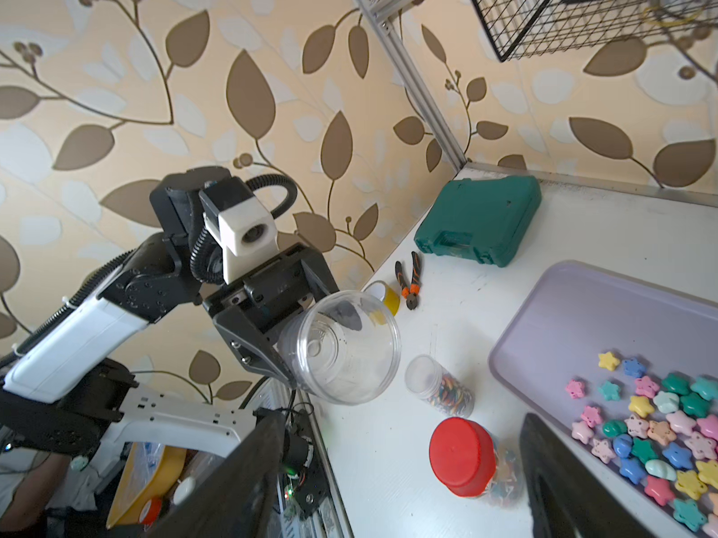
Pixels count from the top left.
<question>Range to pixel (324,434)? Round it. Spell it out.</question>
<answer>sixty-six centimetres</answer>
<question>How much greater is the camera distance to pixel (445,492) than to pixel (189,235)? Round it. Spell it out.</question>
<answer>ten centimetres</answer>
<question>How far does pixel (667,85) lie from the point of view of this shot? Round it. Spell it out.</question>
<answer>thirty-five centimetres</answer>
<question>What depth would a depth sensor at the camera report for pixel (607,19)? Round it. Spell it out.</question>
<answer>thirty-five centimetres</answer>
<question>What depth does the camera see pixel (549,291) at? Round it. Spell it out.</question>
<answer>forty-seven centimetres</answer>
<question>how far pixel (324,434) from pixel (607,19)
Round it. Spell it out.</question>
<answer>eighty centimetres</answer>
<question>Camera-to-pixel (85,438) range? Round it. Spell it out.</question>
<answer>forty-four centimetres</answer>
